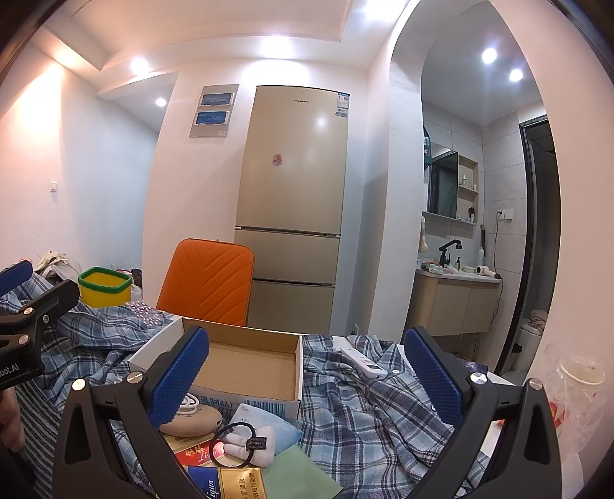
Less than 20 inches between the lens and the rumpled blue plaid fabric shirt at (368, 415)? Yes
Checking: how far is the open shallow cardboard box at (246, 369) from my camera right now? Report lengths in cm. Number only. 35.0
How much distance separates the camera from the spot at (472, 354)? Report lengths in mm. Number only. 1621
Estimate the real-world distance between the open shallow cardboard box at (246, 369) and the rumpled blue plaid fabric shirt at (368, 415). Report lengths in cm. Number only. 20.7
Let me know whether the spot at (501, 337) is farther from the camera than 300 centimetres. No
